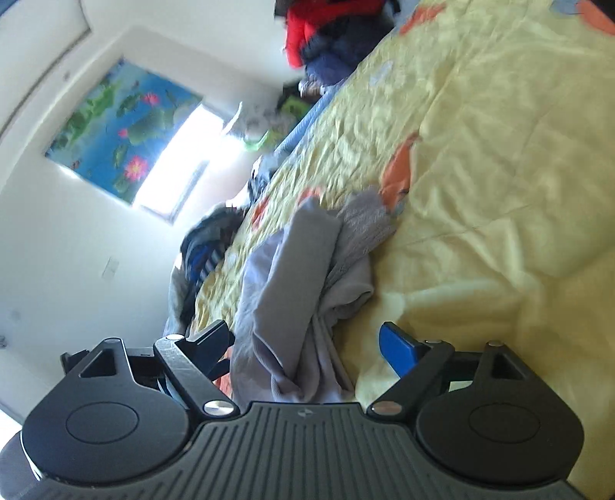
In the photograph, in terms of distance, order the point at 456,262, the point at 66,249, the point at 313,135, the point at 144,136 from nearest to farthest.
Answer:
the point at 456,262
the point at 313,135
the point at 66,249
the point at 144,136

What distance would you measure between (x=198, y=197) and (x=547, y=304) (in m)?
2.424

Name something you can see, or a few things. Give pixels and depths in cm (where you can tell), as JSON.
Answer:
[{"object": "bright window", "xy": [181, 162]}, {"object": "bedspread", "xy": [500, 154], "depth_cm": 12.6}, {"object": "lilac garment", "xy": [300, 285], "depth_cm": 20.8}]

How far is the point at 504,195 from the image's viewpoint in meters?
0.116

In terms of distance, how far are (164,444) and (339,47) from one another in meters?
1.499

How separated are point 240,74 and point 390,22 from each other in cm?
186.1

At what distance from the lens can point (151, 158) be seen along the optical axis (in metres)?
2.076

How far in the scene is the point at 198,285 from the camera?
88.9 centimetres

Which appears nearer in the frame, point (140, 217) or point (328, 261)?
point (328, 261)

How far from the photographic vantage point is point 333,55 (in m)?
1.144

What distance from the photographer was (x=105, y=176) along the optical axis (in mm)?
1910

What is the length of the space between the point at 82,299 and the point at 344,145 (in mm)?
2370

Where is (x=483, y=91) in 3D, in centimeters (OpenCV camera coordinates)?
(13.2, -12.2, 15.3)

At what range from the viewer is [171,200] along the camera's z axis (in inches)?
85.73

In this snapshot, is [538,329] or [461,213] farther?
[461,213]

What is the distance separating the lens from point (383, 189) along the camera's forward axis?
230mm

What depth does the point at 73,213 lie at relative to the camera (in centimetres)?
178.9

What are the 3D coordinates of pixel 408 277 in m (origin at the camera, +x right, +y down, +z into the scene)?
(0.061, 0.011, 0.159)
